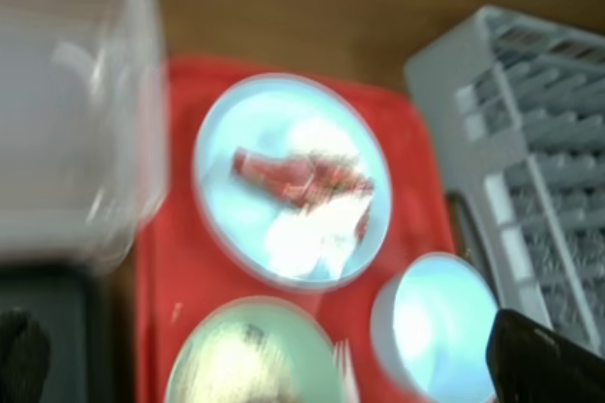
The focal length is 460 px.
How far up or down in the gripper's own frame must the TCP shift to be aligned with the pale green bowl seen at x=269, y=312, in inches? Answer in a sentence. Move the gripper 6.2 inches down.
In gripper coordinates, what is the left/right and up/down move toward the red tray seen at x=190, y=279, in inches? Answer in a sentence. You'd move 2.2 inches left and 5.7 inches down.
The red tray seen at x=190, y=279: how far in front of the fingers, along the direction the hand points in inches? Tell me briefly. Still 7.6 inches.
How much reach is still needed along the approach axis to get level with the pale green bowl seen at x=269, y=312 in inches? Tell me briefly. Around 6.8 inches forward.
